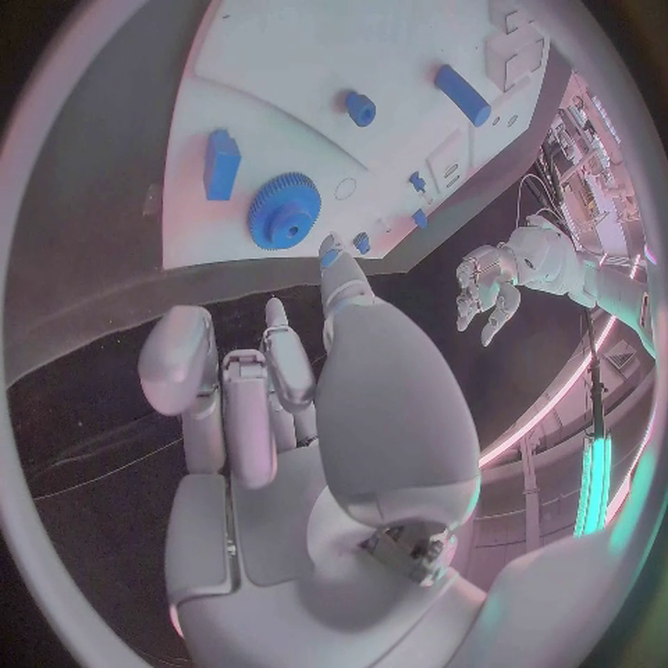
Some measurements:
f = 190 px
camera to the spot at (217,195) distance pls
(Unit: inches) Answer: 2.8 inches
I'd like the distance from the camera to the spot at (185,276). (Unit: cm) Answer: 13.6 centimeters
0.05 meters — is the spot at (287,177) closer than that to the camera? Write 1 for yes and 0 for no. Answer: 0
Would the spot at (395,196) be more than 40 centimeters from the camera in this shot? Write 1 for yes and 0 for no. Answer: 0
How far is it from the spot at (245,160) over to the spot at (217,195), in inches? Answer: 1.3 inches
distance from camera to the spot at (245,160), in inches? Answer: 3.4 inches
